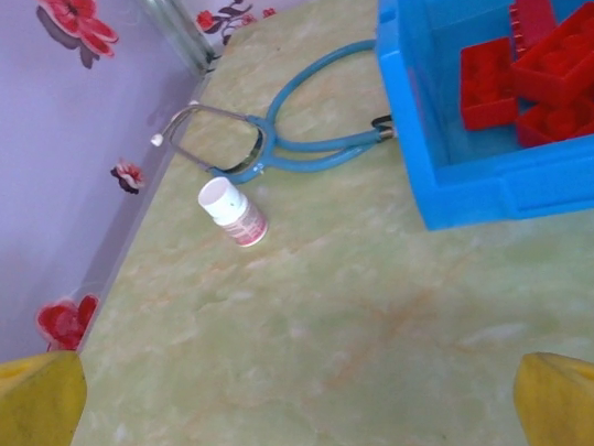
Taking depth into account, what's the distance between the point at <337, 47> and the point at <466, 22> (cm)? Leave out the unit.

12.8

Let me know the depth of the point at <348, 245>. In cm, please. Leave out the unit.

28.0

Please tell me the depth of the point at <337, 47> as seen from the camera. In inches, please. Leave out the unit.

17.0

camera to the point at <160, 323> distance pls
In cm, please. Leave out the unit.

31.6

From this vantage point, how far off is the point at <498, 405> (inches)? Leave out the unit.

7.5

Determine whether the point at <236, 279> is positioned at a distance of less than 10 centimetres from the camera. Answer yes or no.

No.

